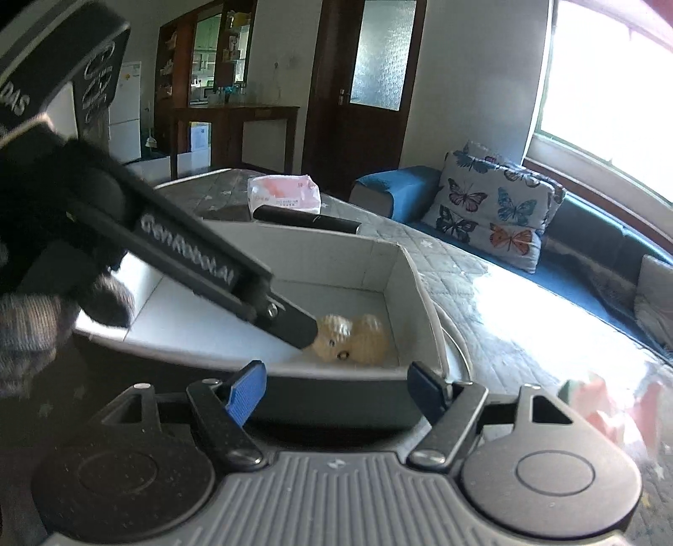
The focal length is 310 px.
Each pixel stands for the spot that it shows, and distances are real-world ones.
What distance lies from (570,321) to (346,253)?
37.8 centimetres

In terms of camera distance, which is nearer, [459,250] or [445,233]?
[459,250]

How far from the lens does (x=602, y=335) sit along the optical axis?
0.374 metres

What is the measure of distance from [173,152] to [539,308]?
2.868 m

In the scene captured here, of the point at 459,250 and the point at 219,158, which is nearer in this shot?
the point at 459,250

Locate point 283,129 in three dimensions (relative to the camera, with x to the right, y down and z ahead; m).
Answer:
(-0.445, -1.356, 2.365)

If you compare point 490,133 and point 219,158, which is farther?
point 219,158

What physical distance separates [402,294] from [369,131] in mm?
2213

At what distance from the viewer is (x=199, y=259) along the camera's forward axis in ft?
0.332

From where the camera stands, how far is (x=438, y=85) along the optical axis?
1.563 m

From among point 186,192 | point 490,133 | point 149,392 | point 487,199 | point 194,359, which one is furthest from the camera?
point 490,133

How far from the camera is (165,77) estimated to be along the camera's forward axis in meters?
3.039

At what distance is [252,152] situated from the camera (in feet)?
8.823

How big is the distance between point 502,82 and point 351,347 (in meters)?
1.924

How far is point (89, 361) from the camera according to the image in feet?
0.629

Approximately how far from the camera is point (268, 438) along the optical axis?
221mm

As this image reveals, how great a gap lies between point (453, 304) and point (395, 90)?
7.475 ft

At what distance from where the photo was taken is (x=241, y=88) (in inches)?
89.81

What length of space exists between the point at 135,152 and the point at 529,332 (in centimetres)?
439.1

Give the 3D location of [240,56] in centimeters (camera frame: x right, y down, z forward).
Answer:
(-98.2, -240.4, 243.4)

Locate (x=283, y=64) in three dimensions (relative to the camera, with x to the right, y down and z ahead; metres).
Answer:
(-0.451, -1.917, 2.117)

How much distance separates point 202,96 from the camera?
334.6cm

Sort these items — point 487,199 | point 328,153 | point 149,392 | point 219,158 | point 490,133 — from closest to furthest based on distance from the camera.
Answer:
point 149,392, point 487,199, point 490,133, point 328,153, point 219,158
